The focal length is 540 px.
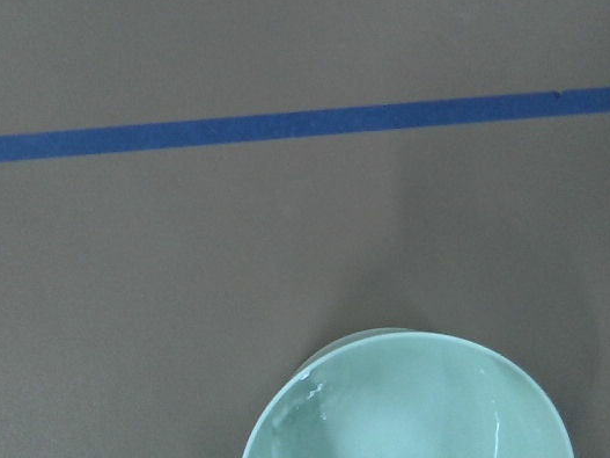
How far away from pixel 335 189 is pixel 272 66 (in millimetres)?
53

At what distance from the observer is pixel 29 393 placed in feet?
0.721

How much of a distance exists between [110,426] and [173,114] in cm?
13.0

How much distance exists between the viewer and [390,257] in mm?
219

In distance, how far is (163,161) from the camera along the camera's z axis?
0.211m

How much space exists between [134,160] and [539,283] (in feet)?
0.562

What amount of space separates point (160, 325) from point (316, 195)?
82 millimetres

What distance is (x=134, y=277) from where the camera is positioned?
216 millimetres

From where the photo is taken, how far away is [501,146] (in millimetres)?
215

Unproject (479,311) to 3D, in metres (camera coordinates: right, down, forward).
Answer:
(0.073, 0.034, 0.222)

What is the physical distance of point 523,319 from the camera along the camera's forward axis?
0.223m

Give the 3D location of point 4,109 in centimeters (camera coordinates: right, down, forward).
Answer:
(-11.5, -4.6, 20.7)

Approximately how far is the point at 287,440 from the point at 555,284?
0.416 feet

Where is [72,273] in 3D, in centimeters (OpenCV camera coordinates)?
(-9.3, 1.8, 21.5)

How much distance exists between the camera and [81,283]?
21.5 cm

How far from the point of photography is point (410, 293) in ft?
0.724

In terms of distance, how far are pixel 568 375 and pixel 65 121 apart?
0.753 feet

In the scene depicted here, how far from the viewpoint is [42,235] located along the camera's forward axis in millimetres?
213
